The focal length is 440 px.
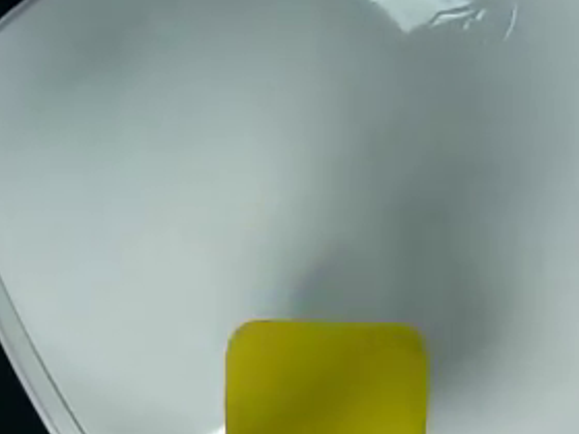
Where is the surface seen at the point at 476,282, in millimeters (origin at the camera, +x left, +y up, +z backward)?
(-82, -26, -178)

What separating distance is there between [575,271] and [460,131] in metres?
0.088

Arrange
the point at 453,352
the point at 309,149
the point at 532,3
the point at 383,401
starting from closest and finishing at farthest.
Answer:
the point at 383,401
the point at 453,352
the point at 309,149
the point at 532,3

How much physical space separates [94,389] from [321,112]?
16.4 centimetres

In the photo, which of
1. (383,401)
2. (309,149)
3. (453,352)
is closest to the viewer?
(383,401)

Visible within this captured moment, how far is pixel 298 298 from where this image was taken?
0.180 metres

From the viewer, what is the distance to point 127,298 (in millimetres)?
183

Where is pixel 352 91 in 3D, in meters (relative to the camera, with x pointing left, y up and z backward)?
(-0.029, 0.061, -0.203)

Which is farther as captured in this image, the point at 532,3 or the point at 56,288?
the point at 532,3

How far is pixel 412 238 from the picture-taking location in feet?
0.604

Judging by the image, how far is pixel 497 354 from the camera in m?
0.169

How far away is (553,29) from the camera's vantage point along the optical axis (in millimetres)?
215

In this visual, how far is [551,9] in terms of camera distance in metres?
0.219

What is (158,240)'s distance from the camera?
0.189 meters

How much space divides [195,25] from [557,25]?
209 millimetres

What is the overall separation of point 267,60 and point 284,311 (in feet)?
0.403

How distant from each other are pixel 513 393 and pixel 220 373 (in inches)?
5.18

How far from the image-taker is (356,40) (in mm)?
212

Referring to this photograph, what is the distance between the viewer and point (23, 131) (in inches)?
8.31

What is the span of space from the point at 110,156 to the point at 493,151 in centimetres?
18.3

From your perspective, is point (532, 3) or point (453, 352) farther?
point (532, 3)

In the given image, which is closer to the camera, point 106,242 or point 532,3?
point 106,242

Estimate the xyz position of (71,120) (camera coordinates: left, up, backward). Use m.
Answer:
(0.114, 0.057, -0.209)
